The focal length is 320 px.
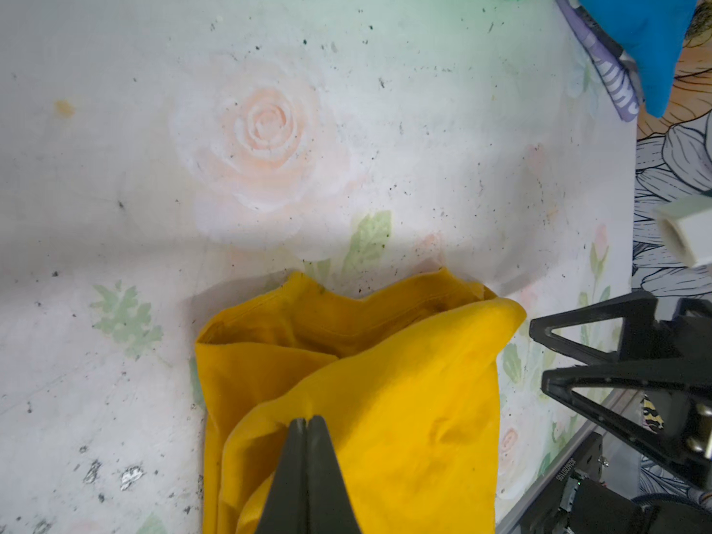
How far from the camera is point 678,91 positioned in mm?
538

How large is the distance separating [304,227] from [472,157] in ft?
0.55

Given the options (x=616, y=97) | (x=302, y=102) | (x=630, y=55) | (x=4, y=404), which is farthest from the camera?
(x=616, y=97)

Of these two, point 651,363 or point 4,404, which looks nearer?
point 4,404

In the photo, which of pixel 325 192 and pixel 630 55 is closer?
pixel 325 192

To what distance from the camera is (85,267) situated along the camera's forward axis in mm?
120

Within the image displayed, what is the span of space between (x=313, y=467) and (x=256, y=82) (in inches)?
6.27

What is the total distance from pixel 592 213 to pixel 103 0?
50.6cm

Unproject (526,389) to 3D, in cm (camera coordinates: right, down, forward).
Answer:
(17.6, 12.0, 38.1)

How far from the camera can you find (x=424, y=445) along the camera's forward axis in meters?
0.22

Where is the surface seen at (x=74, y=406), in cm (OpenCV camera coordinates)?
(-11.8, 5.5, 12.3)

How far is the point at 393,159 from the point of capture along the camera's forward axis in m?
0.22

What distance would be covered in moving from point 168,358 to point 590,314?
29.3cm

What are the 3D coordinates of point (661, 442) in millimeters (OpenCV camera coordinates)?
(171, 93, 219)

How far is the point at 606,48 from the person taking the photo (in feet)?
1.25

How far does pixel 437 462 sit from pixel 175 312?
0.616 feet

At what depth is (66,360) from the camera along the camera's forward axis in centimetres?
11.9

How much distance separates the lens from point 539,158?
1.138 feet

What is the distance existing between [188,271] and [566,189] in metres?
0.40

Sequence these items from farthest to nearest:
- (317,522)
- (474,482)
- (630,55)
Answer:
(630,55) → (474,482) → (317,522)

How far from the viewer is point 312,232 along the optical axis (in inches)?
7.41

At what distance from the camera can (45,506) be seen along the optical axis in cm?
12.1
